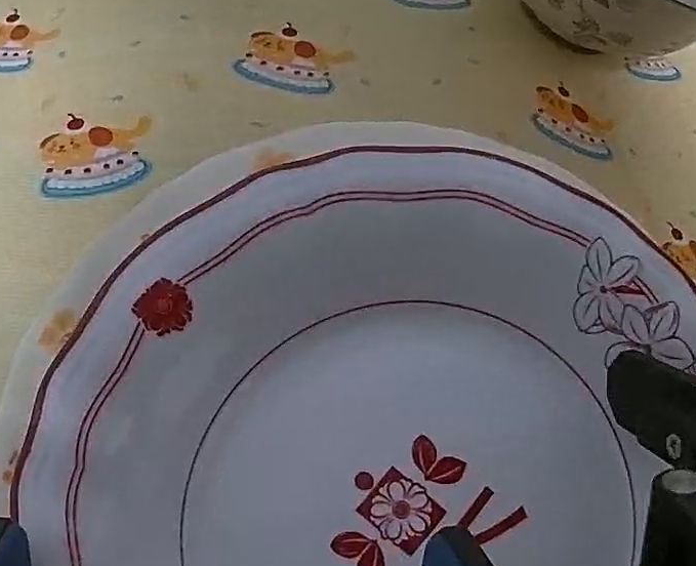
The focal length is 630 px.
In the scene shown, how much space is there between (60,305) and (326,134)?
7.7 centimetres

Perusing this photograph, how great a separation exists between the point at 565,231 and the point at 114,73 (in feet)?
0.542

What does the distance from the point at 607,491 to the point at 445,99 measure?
15.1cm

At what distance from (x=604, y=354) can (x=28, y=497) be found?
0.142 metres

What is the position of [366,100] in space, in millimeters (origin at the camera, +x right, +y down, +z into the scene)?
(8, -67, 226)

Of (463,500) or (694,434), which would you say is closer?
(694,434)

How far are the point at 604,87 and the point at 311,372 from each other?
199mm

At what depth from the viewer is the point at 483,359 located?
0.158 meters

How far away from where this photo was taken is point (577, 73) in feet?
0.845

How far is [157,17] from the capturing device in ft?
0.754

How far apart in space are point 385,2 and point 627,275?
0.162m

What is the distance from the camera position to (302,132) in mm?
160

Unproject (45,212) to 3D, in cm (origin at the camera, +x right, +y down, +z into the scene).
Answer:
(-9.7, -2.5, 18.7)

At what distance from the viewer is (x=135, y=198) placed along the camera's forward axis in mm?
194

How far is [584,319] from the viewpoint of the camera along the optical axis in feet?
0.513

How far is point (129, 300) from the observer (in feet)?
0.430

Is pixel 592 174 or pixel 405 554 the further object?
pixel 592 174

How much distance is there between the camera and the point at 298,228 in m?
0.145

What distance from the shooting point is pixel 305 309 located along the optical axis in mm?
148

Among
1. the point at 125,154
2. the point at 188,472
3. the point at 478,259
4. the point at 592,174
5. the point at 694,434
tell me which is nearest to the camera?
the point at 694,434

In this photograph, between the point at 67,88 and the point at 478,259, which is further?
the point at 67,88

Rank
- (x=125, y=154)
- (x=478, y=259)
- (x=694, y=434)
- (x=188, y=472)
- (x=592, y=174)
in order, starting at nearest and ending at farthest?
(x=694, y=434) < (x=188, y=472) < (x=478, y=259) < (x=125, y=154) < (x=592, y=174)

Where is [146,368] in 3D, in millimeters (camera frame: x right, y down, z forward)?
(-44, 18, 131)
